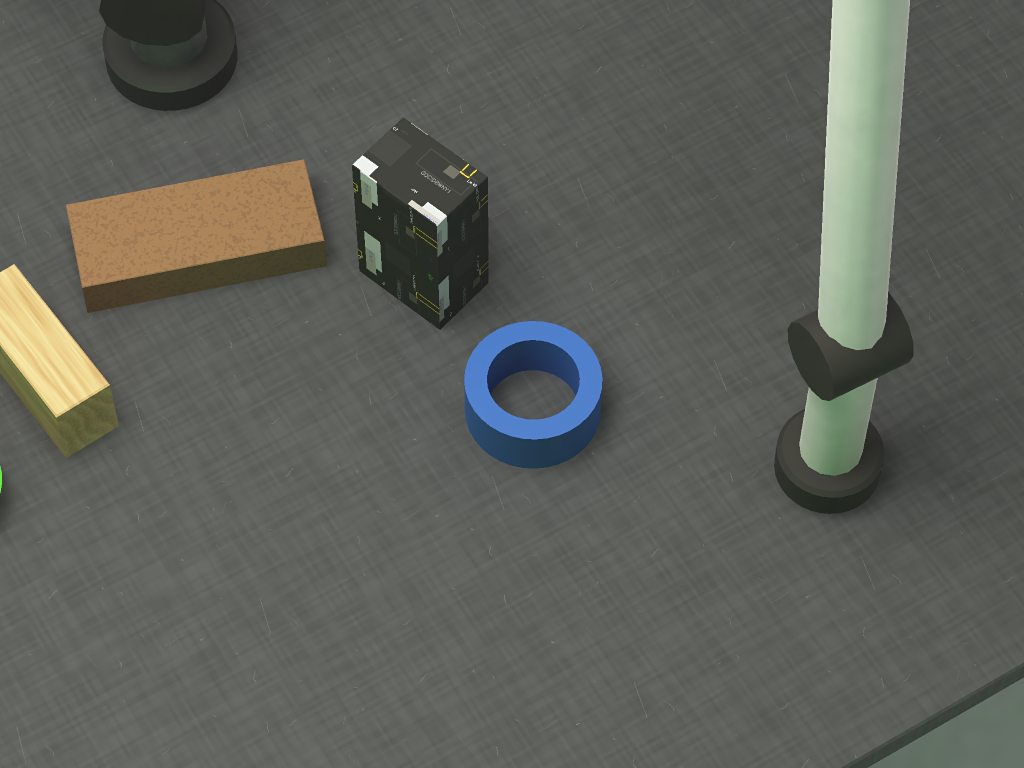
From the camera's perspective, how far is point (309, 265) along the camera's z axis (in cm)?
263.0

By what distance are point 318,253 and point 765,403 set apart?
1.307ft

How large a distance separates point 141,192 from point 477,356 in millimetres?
332

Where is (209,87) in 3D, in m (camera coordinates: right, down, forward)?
(-0.265, -0.260, 2.710)

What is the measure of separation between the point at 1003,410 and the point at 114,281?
0.748 m

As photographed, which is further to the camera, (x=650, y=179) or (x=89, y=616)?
(x=650, y=179)

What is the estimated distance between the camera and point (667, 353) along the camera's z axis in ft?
8.512

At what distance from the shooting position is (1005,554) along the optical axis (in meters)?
2.498

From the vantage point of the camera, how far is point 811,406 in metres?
2.432

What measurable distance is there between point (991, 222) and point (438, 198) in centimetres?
50.6

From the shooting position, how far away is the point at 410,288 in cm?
258.8

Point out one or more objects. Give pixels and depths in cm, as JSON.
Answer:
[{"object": "box", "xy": [196, 235], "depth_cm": 260.5}]

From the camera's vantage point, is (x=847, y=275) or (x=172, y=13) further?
(x=172, y=13)

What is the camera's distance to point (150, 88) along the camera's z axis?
2.694 m

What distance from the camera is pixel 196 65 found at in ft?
8.871

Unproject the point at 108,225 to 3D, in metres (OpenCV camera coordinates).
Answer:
(-0.341, -0.134, 2.610)

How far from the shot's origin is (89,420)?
2.518m

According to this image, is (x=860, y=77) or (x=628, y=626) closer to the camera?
(x=860, y=77)
